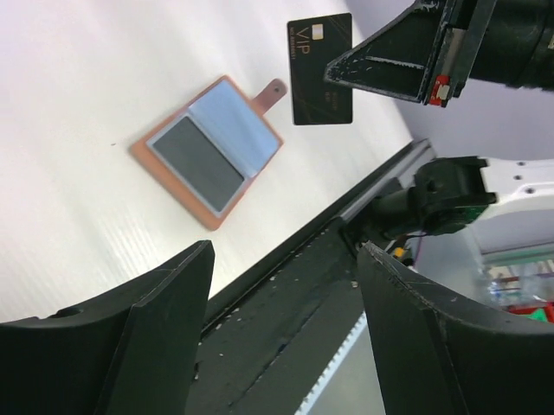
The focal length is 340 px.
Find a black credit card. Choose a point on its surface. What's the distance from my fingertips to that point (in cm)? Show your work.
Where the fingertips would meet: pixel (283, 251), depth ≈ 14.9 cm
Black credit card: pixel (318, 39), depth ≈ 26.7 cm
Ahead = object depth − fingertip depth = 26.7 − 14.9 = 11.8 cm
Right of the fingertips ≈ 2.8 cm
Down from the fingertips ≈ -15.4 cm
Total distance = √(ahead² + right² + down²) = √(11.8² + 2.8² + (-15.4)²) = 19.6 cm
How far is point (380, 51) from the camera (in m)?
0.252
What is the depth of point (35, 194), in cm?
23.5
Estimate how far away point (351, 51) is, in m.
0.261
